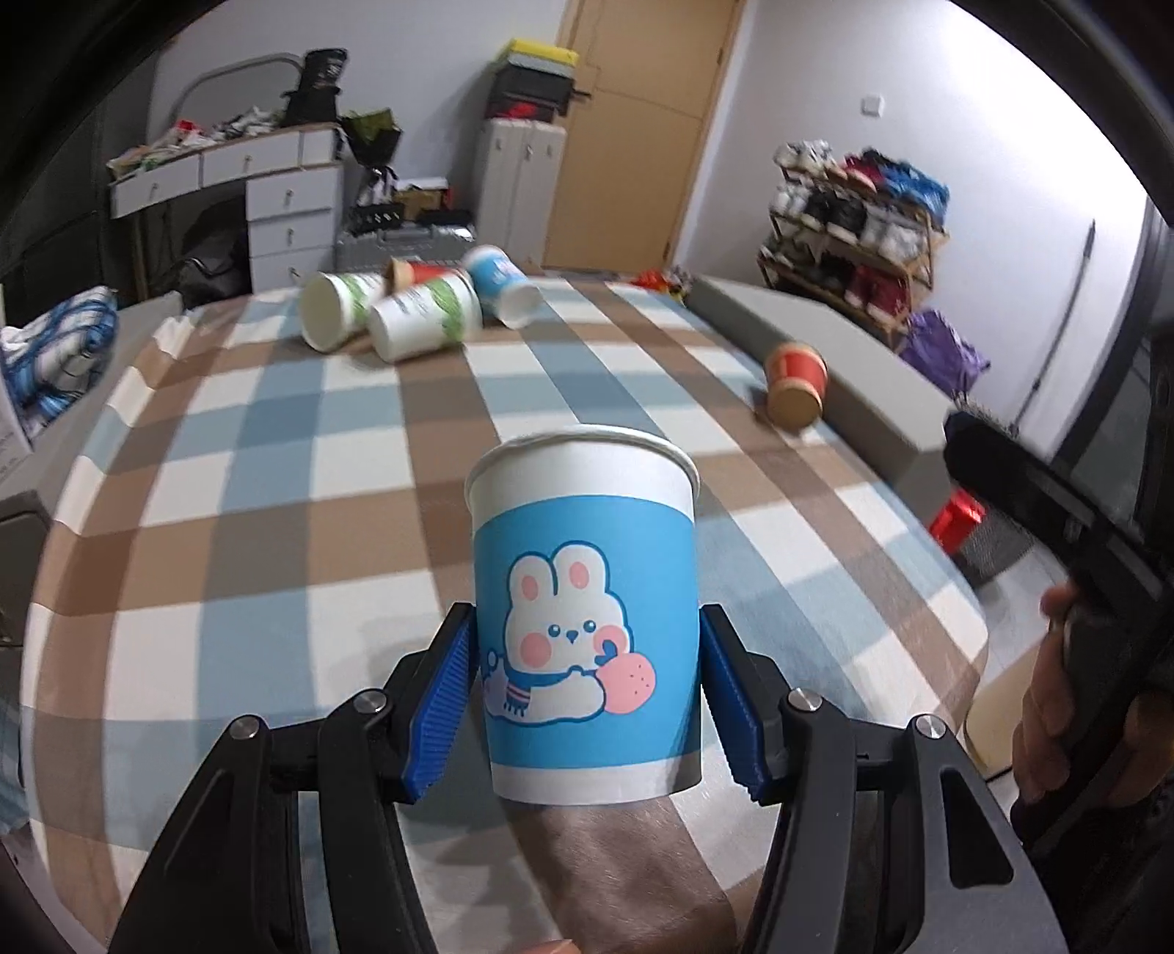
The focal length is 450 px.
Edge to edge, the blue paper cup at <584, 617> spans 2.1 inches.
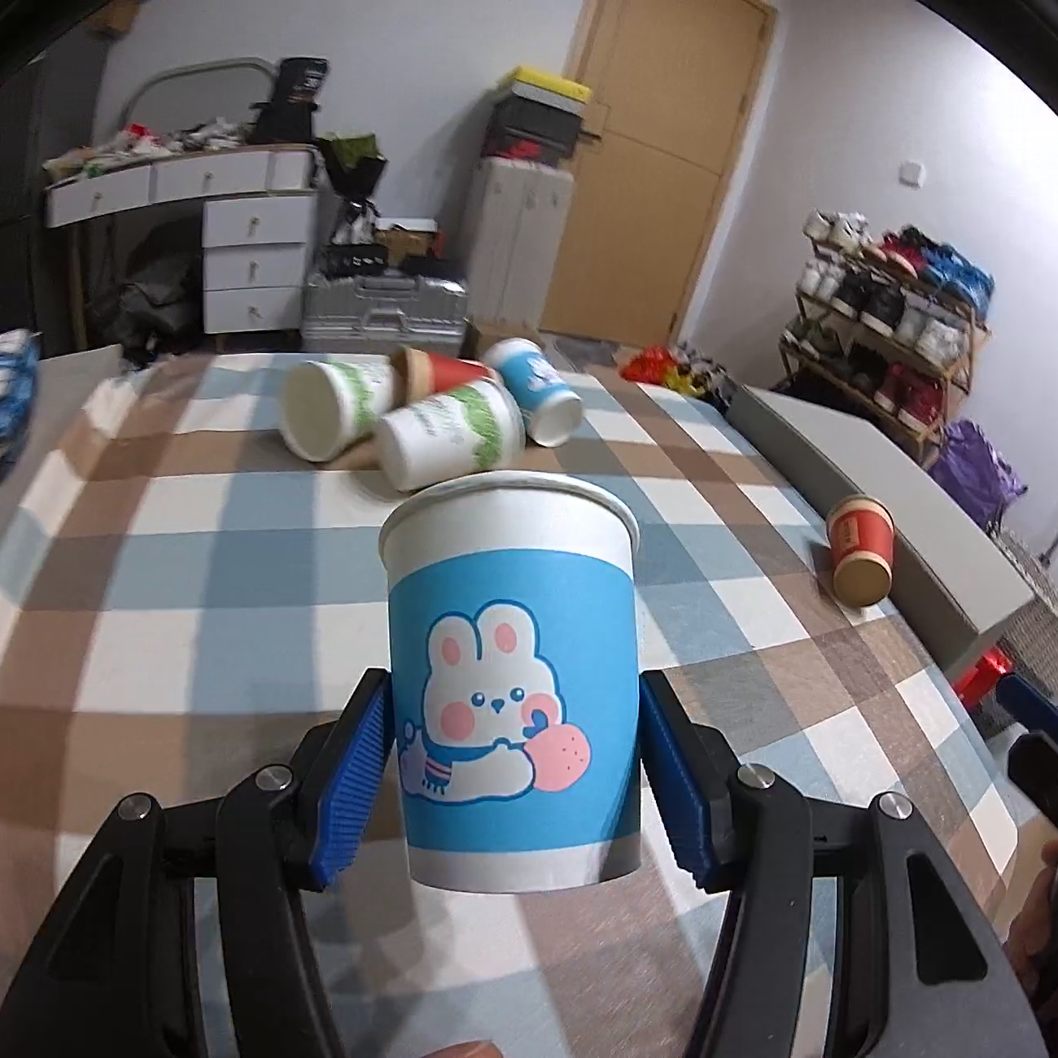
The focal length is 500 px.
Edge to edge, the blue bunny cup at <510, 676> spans 2.1 inches.
